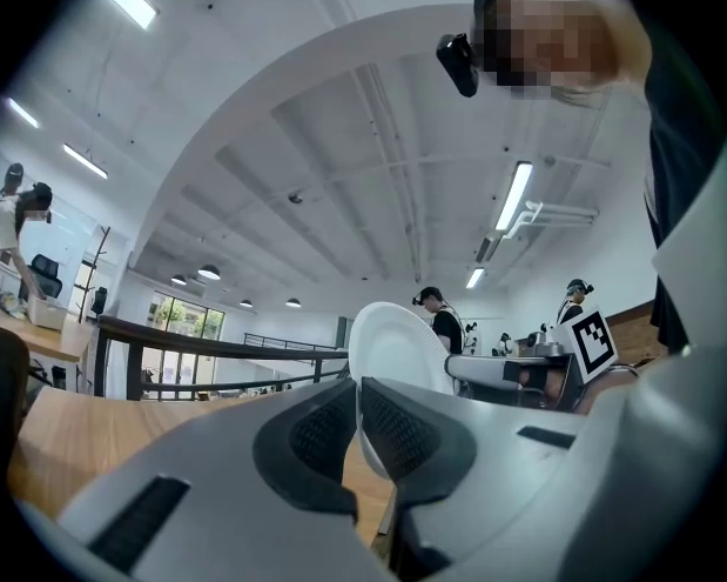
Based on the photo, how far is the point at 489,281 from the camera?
4565 millimetres

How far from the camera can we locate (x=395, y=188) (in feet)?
8.051

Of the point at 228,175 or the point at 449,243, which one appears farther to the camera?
the point at 449,243

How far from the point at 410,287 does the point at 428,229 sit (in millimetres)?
2693

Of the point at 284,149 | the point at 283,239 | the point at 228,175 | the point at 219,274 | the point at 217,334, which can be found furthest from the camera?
the point at 217,334

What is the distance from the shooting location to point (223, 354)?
0.753 m

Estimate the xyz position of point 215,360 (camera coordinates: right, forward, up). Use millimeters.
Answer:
(-5644, 5387, -2668)

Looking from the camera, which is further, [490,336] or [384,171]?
[490,336]

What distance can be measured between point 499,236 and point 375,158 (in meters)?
2.240

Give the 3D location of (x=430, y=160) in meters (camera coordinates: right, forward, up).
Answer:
(0.800, 1.776, 1.547)

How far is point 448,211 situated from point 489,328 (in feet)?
12.856

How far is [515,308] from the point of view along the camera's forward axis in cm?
440.2

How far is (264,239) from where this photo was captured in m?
4.259

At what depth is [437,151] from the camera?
6.272 ft

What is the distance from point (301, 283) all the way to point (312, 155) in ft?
17.064

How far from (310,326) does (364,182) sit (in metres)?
5.107

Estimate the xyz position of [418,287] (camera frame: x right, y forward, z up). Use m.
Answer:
(1.844, 5.830, 0.116)

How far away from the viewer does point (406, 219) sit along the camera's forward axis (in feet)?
10.235

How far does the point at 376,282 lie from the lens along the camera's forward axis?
626.2cm

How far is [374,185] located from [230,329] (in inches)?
294.96

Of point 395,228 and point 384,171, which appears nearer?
point 384,171

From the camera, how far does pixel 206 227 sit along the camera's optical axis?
3469 millimetres

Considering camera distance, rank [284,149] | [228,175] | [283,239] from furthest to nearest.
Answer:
[283,239]
[228,175]
[284,149]
